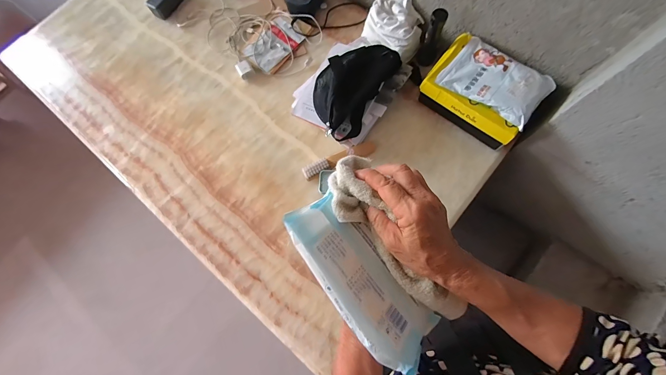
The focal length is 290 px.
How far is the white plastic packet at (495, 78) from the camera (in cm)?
69.2
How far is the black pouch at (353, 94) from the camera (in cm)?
76.2
